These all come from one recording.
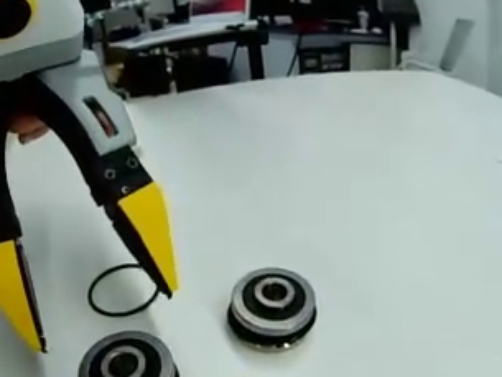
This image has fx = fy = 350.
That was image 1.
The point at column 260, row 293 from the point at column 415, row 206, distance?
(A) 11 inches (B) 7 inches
B
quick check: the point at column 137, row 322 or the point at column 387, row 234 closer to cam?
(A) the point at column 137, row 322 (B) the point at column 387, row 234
A
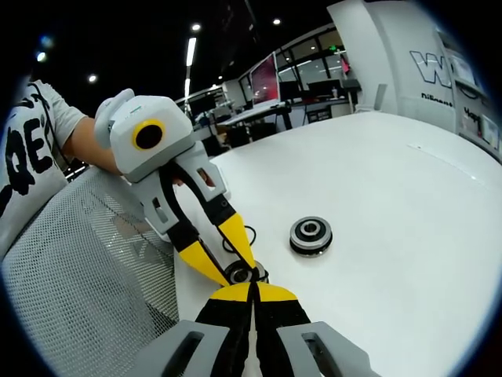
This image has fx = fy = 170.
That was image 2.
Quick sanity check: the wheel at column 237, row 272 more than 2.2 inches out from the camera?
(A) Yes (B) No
A
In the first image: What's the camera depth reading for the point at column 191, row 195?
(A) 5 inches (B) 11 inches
B
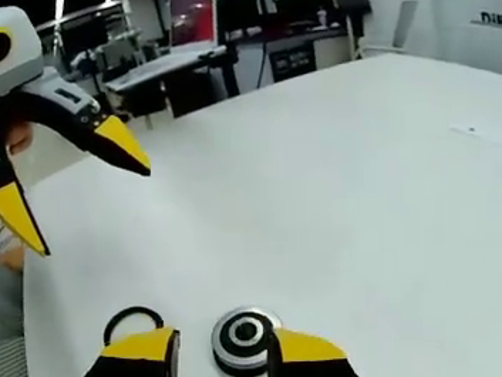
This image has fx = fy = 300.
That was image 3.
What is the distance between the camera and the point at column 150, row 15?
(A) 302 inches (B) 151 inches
B
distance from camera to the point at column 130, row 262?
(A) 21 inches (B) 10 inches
B
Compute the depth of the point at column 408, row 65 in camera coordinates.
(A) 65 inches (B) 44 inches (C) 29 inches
C
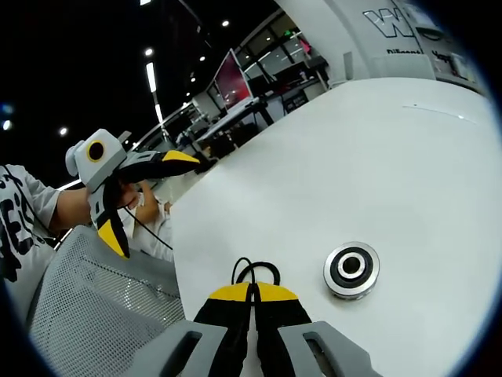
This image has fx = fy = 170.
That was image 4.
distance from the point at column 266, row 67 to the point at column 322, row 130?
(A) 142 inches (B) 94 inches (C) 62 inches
A
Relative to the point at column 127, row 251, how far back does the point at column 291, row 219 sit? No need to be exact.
3 inches
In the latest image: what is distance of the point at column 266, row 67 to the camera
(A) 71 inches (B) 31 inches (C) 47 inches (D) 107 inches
D
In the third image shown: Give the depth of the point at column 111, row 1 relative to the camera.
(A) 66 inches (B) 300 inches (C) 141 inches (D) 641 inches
C
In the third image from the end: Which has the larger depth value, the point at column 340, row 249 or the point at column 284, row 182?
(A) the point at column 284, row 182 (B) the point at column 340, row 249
A
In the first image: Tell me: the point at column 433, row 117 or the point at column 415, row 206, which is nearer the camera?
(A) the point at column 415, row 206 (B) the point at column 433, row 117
A
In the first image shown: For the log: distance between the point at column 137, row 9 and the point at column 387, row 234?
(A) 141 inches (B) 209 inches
A
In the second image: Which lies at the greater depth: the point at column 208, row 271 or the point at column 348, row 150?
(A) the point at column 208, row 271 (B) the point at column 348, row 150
B
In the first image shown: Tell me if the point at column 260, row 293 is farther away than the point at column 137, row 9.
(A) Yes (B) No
B
